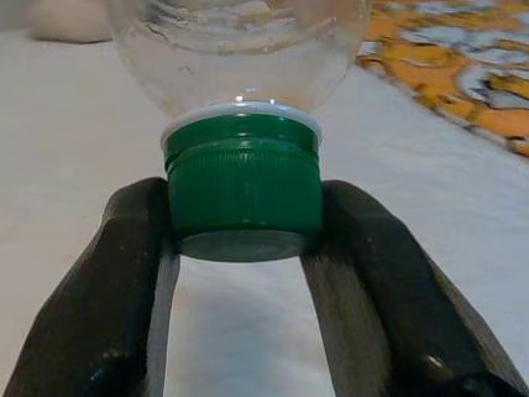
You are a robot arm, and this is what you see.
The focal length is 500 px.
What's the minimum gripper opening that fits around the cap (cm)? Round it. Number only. 3
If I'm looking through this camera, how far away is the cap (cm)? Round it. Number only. 8
